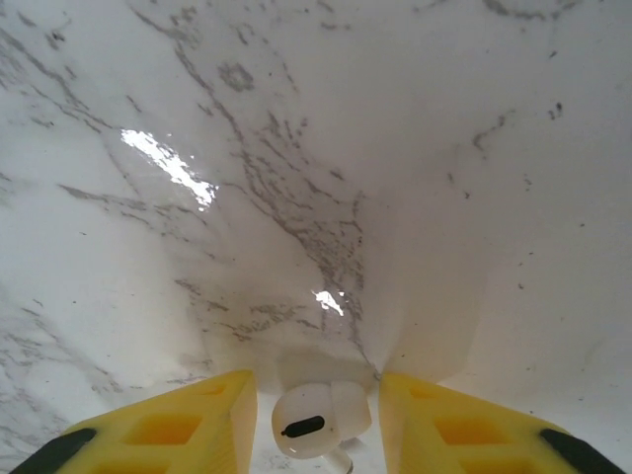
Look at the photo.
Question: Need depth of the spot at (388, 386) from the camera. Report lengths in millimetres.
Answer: 82mm

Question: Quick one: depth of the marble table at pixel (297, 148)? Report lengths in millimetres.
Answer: 66mm

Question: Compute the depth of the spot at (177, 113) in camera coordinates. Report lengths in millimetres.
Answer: 65mm

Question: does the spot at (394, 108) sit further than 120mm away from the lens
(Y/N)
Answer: N

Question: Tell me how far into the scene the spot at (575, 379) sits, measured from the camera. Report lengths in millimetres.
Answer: 85mm

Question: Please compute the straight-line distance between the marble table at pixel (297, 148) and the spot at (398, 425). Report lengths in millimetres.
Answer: 55mm

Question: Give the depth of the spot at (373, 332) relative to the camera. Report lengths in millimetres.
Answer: 84mm

